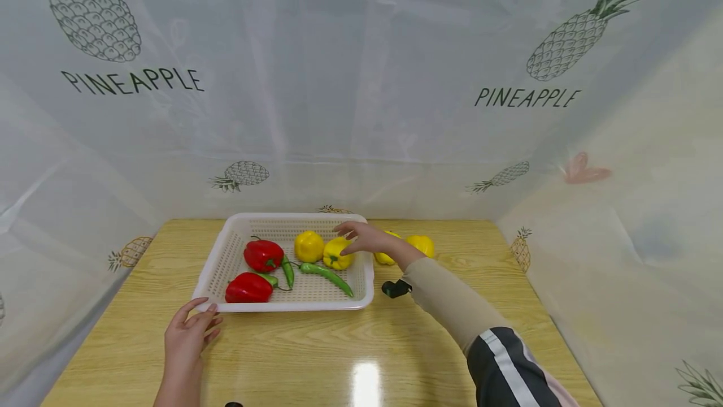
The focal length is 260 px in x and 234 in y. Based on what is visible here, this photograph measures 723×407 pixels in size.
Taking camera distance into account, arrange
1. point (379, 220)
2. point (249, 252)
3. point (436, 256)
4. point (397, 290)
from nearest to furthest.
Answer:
point (397, 290) < point (249, 252) < point (436, 256) < point (379, 220)

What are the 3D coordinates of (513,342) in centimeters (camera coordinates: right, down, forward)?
(18.6, 18.9, 31.5)

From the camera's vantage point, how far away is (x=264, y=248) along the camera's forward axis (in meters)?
0.605

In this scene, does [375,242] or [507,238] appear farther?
[507,238]

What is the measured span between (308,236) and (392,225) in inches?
10.15

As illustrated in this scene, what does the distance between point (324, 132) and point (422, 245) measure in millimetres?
386

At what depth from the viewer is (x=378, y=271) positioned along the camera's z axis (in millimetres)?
676

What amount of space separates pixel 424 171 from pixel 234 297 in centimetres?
50.3

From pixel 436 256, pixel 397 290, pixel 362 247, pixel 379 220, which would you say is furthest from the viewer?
pixel 379 220

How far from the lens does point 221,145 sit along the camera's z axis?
50.3cm

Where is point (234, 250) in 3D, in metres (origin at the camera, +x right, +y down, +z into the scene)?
(-0.303, 0.127, 0.618)

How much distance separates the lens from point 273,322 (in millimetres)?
551

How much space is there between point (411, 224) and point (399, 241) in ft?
1.017

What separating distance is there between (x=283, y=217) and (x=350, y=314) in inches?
12.33

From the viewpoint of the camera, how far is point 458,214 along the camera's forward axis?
2.576 ft

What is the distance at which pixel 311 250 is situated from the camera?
62.7 cm

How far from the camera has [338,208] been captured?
711mm

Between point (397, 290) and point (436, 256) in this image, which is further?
point (436, 256)

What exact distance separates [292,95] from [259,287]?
17.05 inches

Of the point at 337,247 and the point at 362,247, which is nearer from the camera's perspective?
the point at 362,247

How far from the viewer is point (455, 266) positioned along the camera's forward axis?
2.235 ft

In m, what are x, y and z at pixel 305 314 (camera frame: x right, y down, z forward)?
(-0.121, 0.269, 0.562)

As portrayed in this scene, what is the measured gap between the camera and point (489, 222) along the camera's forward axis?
0.819 metres
